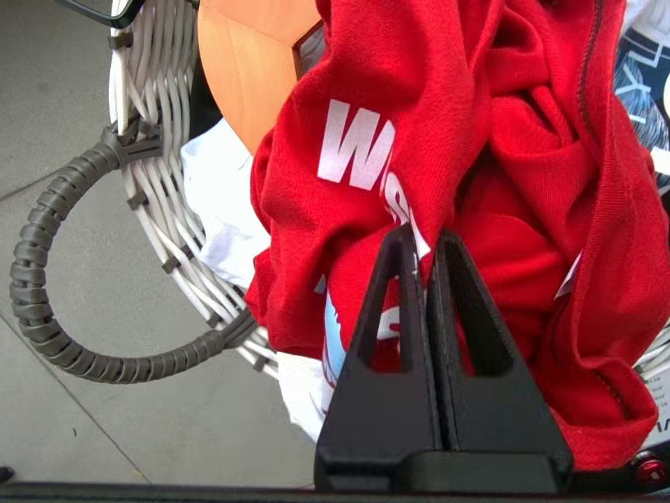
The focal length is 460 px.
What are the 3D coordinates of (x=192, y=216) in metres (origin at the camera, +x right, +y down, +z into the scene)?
(-0.080, -0.020, 0.264)

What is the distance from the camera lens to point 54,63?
0.544m

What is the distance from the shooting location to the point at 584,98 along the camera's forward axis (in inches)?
5.16

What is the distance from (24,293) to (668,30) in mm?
292

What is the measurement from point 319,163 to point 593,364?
0.346ft

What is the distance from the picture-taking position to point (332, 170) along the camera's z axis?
135 millimetres

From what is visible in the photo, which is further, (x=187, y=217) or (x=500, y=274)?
(x=187, y=217)

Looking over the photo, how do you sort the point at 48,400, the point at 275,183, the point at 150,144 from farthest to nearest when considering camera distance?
the point at 48,400 → the point at 150,144 → the point at 275,183

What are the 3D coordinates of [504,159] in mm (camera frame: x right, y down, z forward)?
(50, -28, 132)

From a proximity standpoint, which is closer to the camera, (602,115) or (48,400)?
(602,115)

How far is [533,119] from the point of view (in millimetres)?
137

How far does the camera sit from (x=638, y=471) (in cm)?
38.2

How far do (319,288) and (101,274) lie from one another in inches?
23.35

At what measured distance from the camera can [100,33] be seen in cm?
53.1

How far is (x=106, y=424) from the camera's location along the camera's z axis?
75.6 cm

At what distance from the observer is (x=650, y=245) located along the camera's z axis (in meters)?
0.132

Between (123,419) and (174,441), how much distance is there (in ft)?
0.282

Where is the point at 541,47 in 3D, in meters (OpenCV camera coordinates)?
(0.066, -0.065, 0.139)

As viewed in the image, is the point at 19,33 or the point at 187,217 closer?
the point at 187,217

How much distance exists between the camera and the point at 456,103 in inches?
4.39

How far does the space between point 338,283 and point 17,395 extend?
81.0cm

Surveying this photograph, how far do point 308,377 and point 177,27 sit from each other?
193mm

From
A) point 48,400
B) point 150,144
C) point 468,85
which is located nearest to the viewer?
point 468,85
